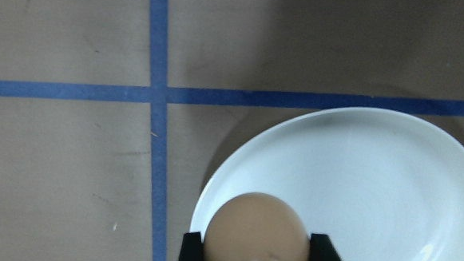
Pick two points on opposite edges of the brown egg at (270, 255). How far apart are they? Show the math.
Physical size ≈ 3.8 cm
Edges: (204, 255), (309, 255)
Size in the image = 309 - 204 = 105 px
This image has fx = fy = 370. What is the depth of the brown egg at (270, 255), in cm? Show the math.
Depth = focal length · physical size / size in the image = 370 · 3.8 / 105 = 13.4 cm
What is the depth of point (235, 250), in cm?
12.7
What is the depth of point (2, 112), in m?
0.220
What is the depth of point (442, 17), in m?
0.195
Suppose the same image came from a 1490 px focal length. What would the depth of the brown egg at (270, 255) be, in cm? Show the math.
Depth = focal length · physical size / size in the image = 1490 · 3.8 / 105 = 53.9 cm
